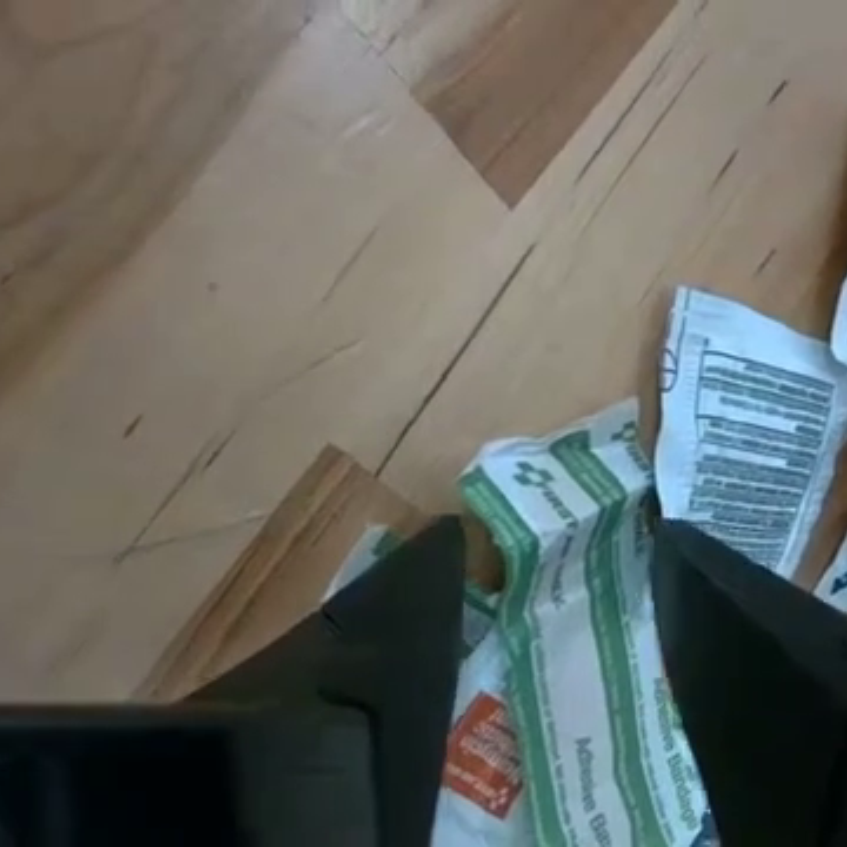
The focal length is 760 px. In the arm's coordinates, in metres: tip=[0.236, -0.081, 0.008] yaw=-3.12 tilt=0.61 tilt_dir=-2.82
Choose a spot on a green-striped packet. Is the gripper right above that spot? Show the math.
Green-striped packet: pixel (582, 636)
Where the gripper would land: (543, 554)
Error right in the image ~ 0.010 m
Error up in the image ~ -0.016 m
Image right, in the arm's axes = (cos(yaw), sin(yaw)) = (cos(-3.12), sin(-3.12)) = (-1.000, -0.022)
Image up, in the arm's axes = (-sin(yaw), cos(yaw)) = (0.022, -1.000)
Move = error right * image right + error up * image up = 0.010 * (-1.000, -0.022) + (-0.016) * (0.022, -1.000) = (-0.010, 0.016) m
Goal = tip + move = (0.236, -0.081) + (-0.010, 0.016) = (0.226, -0.065) m
Length of the move = sqrt((-0.010)**2 + 0.016**2) = 0.019 m
Lined up (within 0.02 m)? 0.019 < 0.02, so yes
